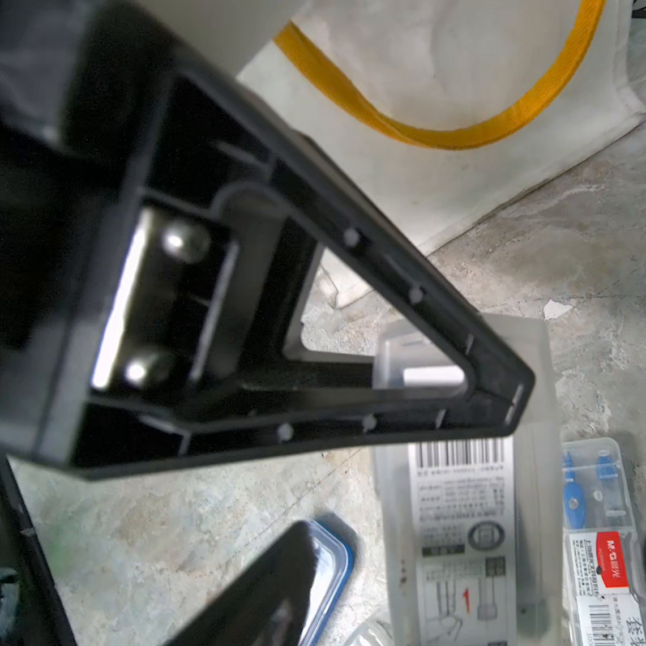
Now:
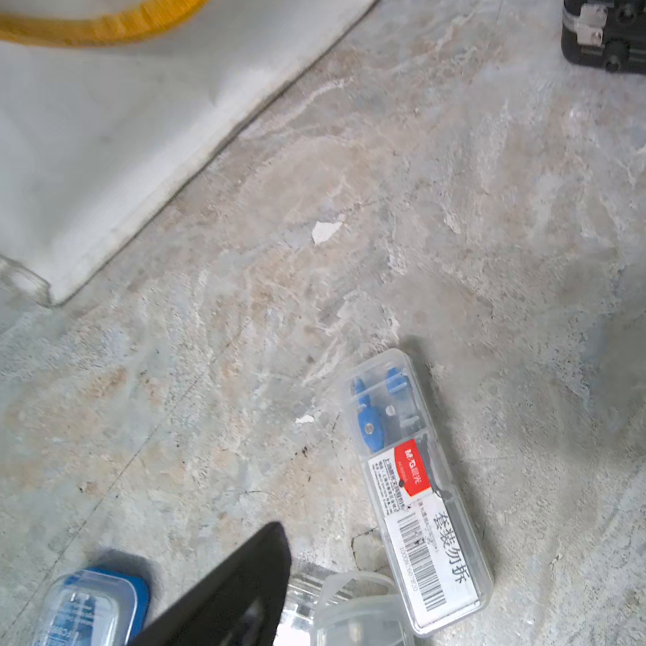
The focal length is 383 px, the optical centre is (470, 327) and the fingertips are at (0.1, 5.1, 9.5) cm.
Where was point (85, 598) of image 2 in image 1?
[315, 546]
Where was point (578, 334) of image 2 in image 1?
out of view
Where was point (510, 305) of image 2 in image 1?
out of view
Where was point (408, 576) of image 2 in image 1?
out of view
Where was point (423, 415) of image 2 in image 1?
[629, 512]
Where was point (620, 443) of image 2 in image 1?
out of view
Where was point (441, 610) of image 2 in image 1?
out of view
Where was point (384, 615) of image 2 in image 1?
out of view
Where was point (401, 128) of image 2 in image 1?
[643, 238]
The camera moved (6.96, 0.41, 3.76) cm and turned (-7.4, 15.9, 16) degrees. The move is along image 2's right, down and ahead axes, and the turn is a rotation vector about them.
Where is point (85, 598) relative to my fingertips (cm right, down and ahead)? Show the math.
Same point in image 1: (315, 546)
Lens distortion: small
Corrected for the turn = (315, 546) rotated by (7.4, -15.9, -16) degrees = (261, 560)
Shift in x = 261 - 85 = 176 px
Pixels from centre = 261 - 470 = -209 px
Depth = (focal length * move right - pixels from centre * move ahead) / shift = (383 * 6.96 - (-209) * 3.76) / 176 = (2665.68 - (-785.84)) / 176 = 3451.52 / 176 = 19.6 cm
Right of the camera ≈ -19.9 cm
Down from the camera ≈ 12.9 cm
From the fingertips = (right, down, depth) - fingertips = (-19.9, 12.9, 19.6) - (0.1, 5.1, 9.5) = (-20.0, 7.8, 10.1) cm
Between the fingers? no
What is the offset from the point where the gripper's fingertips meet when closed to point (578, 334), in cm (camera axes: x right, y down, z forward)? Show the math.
Same point in image 1: out of view, so can't triangulate
Estimated depth ≈ 21.6 cm
Right of the camera = (x - centre x) * depth / focal length = (578 - 470) * 21.6 / 383 = 6.1 cm
Down from the camera = (y - centre y) * depth / focal length = (334 - 327) * 21.6 / 383 = 0.4 cm
From the fingertips = (right, down, depth) - fingertips = (6.1, 0.4, 21.6) - (0.1, 5.1, 9.5) = (6.0, -4.7, 12.1) cm
Between the fingers? no
